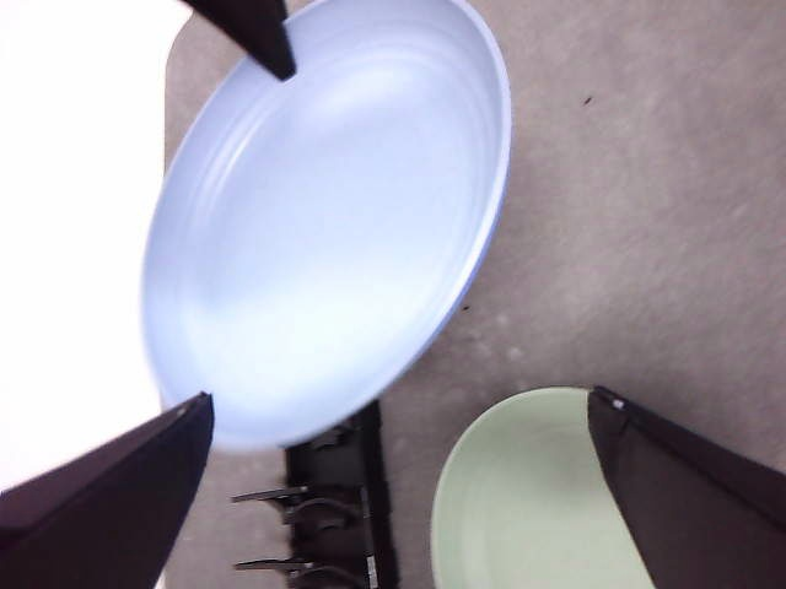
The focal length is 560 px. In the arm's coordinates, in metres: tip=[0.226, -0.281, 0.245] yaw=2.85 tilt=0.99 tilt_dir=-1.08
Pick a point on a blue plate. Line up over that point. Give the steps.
Blue plate: pixel (318, 222)
Going straight down, the gripper lands at: (741, 429)
Gap right in the picture: about -0.113 m
Gap up in the picture: about 0.099 m
Picture right, in the arm's axes = (cos(yaw), sin(yaw)) = (cos(2.85), sin(2.85)) = (-0.958, 0.287)
Picture up, in the arm's axes = (-sin(yaw), cos(yaw)) = (-0.287, -0.958)
Move = gap right * picture right + gap up * picture up = -0.113 * (-0.958, 0.287) + 0.099 * (-0.287, -0.958) = (0.080, -0.127) m
New position = tip + move = (0.226, -0.281) + (0.080, -0.127) = (0.306, -0.408) m
Distance to move = sqrt(0.080^2 + (-0.127)^2) = 0.150 m
Lined up before the move (within 0.02 m)? 0.150 >= 0.02, so no
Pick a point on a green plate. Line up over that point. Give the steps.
Green plate: pixel (527, 503)
Going straight down, the gripper lands at: (741, 429)
Gap right in the picture: about -0.130 m
Gap up in the picture: about -0.042 m
Picture right, in the arm's axes = (cos(yaw), sin(yaw)) = (cos(2.85), sin(2.85)) = (-0.958, 0.287)
Picture up, in the arm's axes = (-sin(yaw), cos(yaw)) = (-0.287, -0.958)
Move = gap right * picture right + gap up * picture up = -0.130 * (-0.958, 0.287) + (-0.042) * (-0.287, -0.958) = (0.137, 0.003) m
New position = tip + move = (0.226, -0.281) + (0.137, 0.003) = (0.363, -0.278) m
Distance to move = sqrt(0.137^2 + 0.003^2) = 0.137 m
Lined up before the move (within 0.02 m)? 0.137 >= 0.02, so no
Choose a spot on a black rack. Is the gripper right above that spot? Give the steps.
Black rack: pixel (332, 503)
Going straight down, the gripper lands at: (741, 429)
Gap right in the picture: about -0.289 m
Gap up in the picture: about -0.048 m
Picture right, in the arm's axes = (cos(yaw), sin(yaw)) = (cos(2.85), sin(2.85)) = (-0.958, 0.287)
Picture up, in the arm's axes = (-sin(yaw), cos(yaw)) = (-0.287, -0.958)
Move = gap right * picture right + gap up * picture up = -0.289 * (-0.958, 0.287) + (-0.048) * (-0.287, -0.958) = (0.291, -0.037) m
New position = tip + move = (0.226, -0.281) + (0.291, -0.037) = (0.517, -0.318) m
Distance to move = sqrt(0.291^2 + (-0.037)^2) = 0.293 m
Lined up (within 0.02 m)? 0.293 >= 0.02, so no
